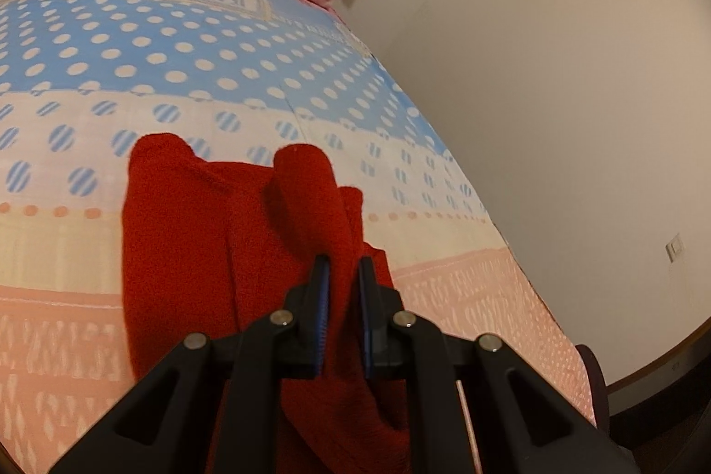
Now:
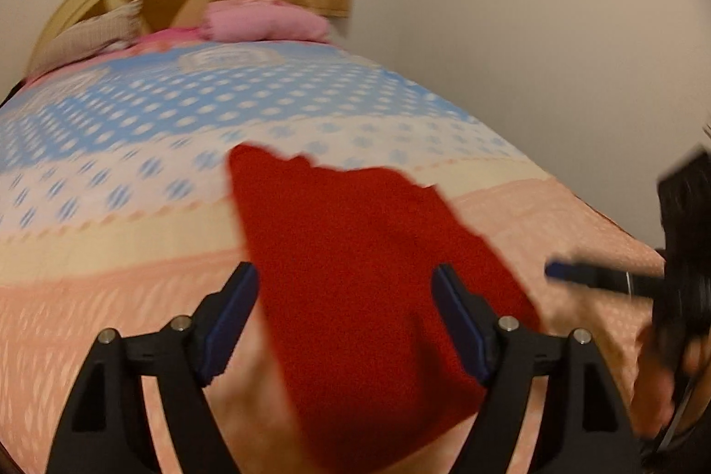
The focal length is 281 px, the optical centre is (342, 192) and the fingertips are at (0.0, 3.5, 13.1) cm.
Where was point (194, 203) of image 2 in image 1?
[91, 210]
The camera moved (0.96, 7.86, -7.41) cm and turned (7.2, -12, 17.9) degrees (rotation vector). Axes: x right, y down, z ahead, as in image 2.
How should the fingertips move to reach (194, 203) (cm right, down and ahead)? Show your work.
Same point in image 1: (91, 210)
Lens distortion: too large to triangulate
Estimated depth: about 25.1 cm
Right of the camera: about -14.6 cm
Down from the camera: about 1.1 cm
Offset = (right, down, depth) - fingertips = (-14.6, 1.1, 25.1) - (0.0, 3.5, 13.1) = (-14.6, -2.4, 12.0) cm
Between the fingers? no
